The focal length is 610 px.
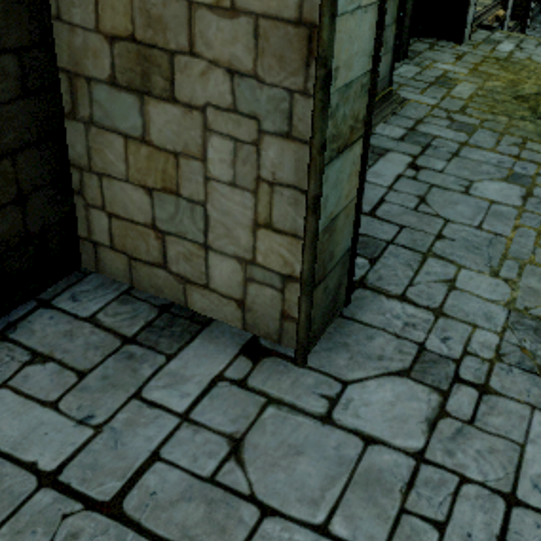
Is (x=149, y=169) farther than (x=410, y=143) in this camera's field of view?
No

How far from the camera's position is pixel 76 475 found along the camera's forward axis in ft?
15.6

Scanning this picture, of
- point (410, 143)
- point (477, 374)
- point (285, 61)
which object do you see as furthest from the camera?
point (410, 143)

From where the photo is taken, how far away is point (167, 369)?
551cm

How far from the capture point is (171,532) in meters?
4.39

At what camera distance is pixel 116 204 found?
590 cm

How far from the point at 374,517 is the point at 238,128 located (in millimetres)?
2956

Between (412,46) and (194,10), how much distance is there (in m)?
11.1

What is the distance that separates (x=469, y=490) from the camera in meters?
4.51

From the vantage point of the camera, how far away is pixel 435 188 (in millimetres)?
8150

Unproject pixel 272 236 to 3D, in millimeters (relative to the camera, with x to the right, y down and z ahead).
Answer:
(46, -305, 5115)

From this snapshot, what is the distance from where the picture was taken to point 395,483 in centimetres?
459

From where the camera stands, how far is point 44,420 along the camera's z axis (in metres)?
5.13

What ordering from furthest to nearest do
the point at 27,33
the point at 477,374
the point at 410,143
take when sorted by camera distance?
the point at 410,143 > the point at 477,374 > the point at 27,33

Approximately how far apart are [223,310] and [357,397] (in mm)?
1499

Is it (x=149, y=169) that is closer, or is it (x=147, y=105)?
(x=147, y=105)

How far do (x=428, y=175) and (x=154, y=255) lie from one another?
4288mm

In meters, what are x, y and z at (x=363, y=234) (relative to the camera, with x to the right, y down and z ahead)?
(1.13, -0.45, 7.20)

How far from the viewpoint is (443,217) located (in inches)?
297

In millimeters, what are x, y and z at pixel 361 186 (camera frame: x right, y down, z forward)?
(823, -753, 5323)

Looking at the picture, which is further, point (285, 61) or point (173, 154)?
point (173, 154)

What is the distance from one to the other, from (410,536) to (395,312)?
227 centimetres

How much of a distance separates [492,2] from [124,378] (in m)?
17.9
